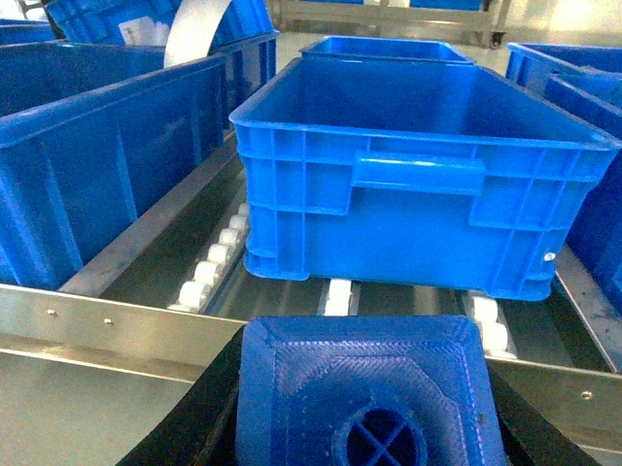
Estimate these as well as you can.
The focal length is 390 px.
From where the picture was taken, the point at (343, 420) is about 6.1 cm away.
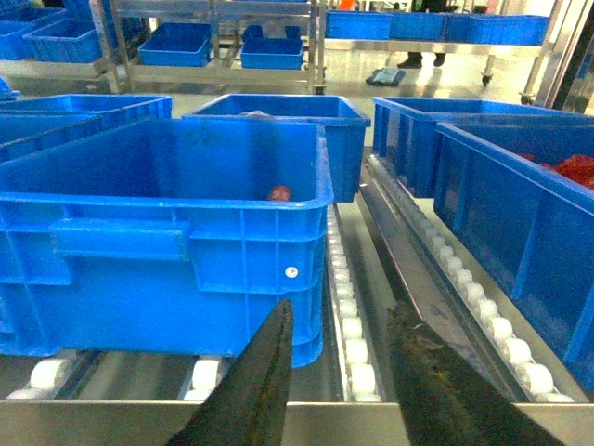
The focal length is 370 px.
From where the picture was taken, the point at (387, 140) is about 100.4 cm away.
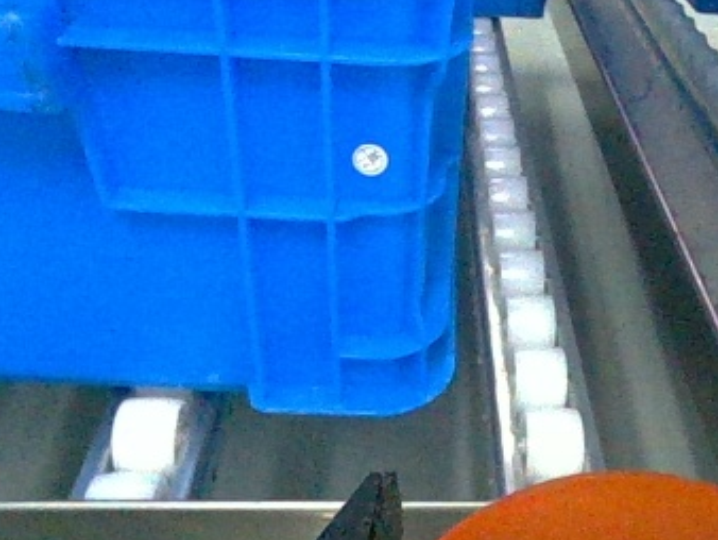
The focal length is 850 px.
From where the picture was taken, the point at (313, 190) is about 25.3 cm away.
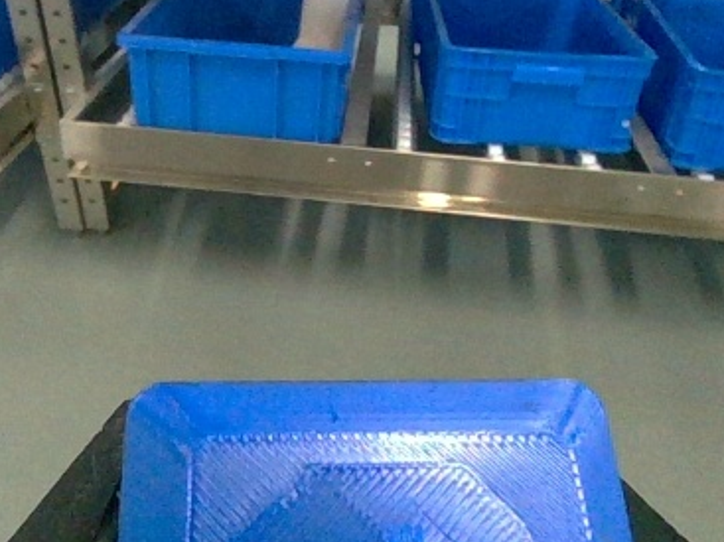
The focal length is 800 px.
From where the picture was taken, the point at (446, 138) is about 132.8 cm away.
